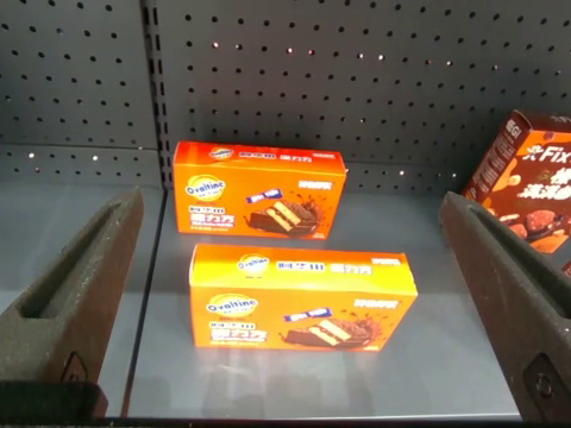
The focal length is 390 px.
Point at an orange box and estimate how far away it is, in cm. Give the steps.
Location: (299, 299)
Opposite edges: (191, 294), (412, 302)
Size in the image = √((412 − 191)² + (302 − 294)²) = 221 px
Actual size ≈ 17.5 cm
Distance from the camera = focal length × actual size / size in the image = 390 × 17.5 / 221 = 30.9 cm
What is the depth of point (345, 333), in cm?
34.5
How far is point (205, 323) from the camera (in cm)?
33.7
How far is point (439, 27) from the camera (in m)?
0.385
